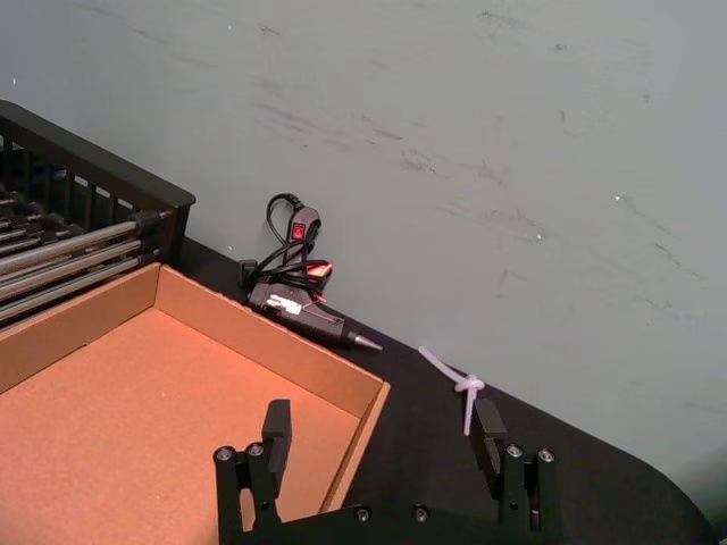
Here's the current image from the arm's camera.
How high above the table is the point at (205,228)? 1.8 cm.
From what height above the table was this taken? 23.8 cm.
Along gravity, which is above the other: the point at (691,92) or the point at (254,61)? The point at (691,92).
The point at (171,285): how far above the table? 3.0 cm.
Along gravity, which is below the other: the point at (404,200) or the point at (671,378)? The point at (671,378).
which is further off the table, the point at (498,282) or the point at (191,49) The point at (191,49).
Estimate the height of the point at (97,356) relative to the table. 0.0 cm.
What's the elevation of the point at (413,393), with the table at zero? 0.0 cm.
